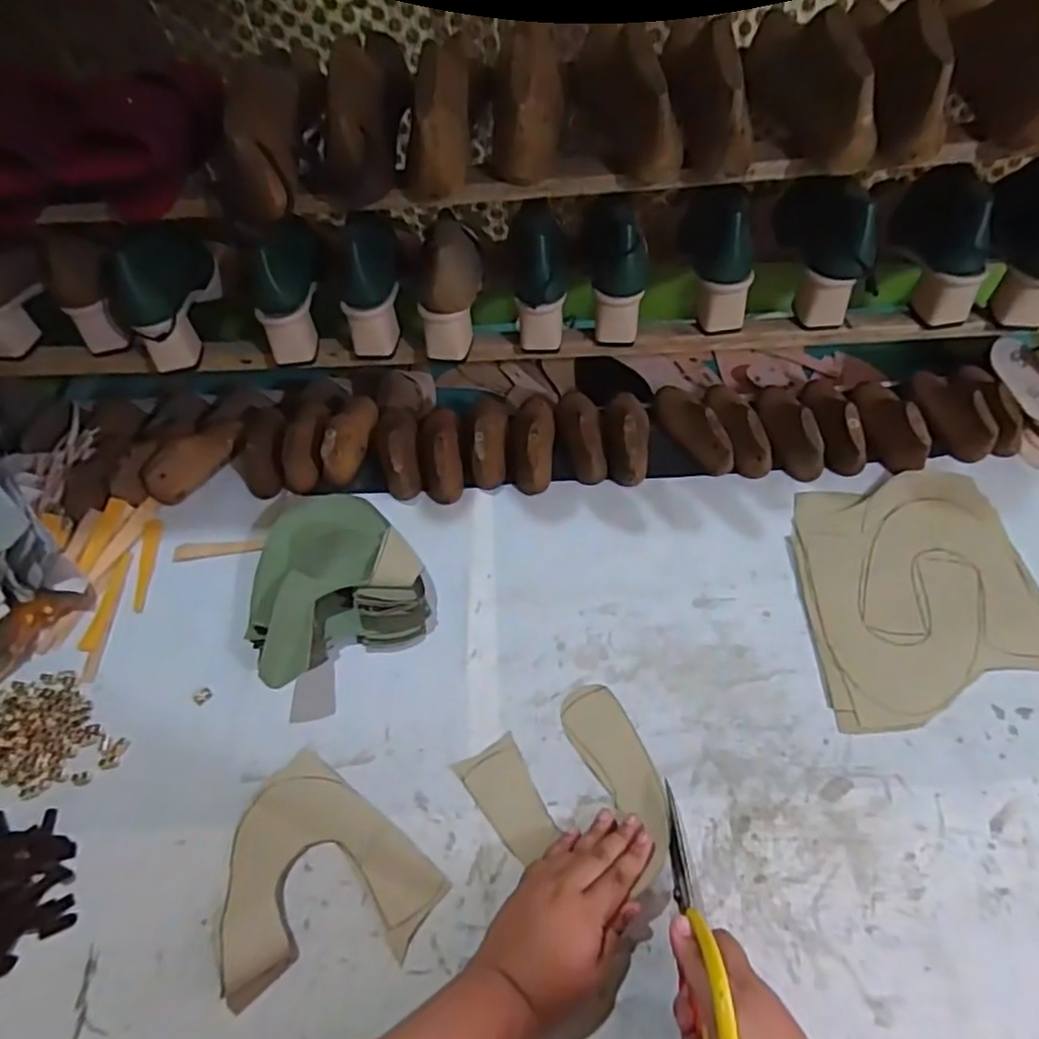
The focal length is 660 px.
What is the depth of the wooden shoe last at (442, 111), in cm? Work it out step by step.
Edge pixels: (448, 40), (434, 200)
Real span ≈ 13.9 cm
Span in the image = √((448 - 434)² + (200 - 40)²) = 161 px
Depth = focal length · real span / span in the image = 660 · 13.9 / 161 = 57.0 cm
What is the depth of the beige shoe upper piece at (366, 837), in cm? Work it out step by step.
Edge pixels: (394, 823), (228, 1008)
Real span ≈ 19.7 cm
Span in the image = √((394 - 228)² + (1008 - 823)²) = 249 px
Depth = focal length · real span / span in the image = 660 · 19.7 / 249 = 52.2 cm
